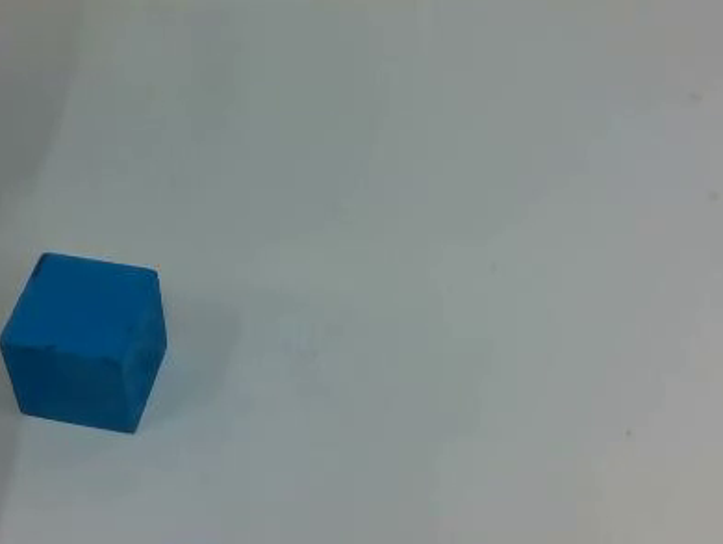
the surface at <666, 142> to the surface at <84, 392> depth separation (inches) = 6.0
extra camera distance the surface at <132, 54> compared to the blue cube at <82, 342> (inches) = 7.9
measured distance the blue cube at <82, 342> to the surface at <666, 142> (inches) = 12.8
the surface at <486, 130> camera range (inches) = 23.5
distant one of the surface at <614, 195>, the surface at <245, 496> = surface at <614, 195>
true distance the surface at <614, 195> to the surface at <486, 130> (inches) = 2.9
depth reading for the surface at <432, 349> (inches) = 19.6
